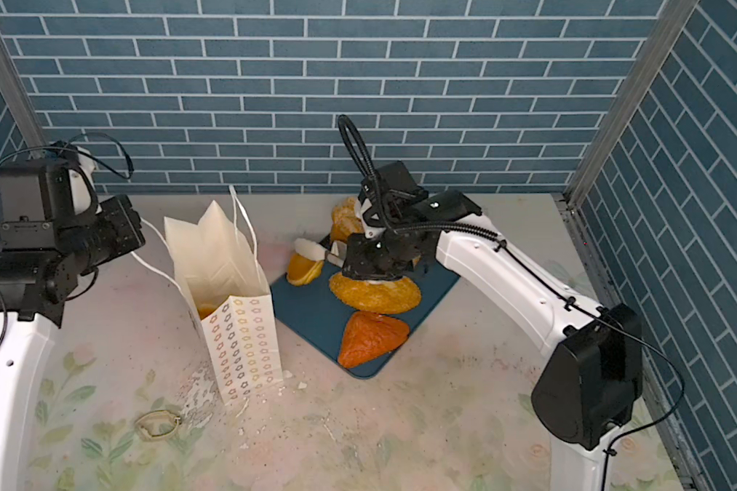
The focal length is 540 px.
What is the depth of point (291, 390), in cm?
94.3
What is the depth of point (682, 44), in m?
0.95
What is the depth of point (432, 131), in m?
1.14
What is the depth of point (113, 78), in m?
1.05
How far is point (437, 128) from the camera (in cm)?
113.9
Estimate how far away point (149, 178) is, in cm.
125.1
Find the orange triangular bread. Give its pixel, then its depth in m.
(366, 337), 0.955 m
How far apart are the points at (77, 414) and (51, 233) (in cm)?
52.8
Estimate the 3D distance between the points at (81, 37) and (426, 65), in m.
0.65
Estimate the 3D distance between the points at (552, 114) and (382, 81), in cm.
37.5
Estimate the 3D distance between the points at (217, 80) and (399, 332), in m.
0.60
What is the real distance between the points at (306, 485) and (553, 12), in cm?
90.9
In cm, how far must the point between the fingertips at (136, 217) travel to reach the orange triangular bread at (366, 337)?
45.7
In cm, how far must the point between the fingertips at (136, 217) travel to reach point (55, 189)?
20.6
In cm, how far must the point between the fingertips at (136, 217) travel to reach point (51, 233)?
22.2
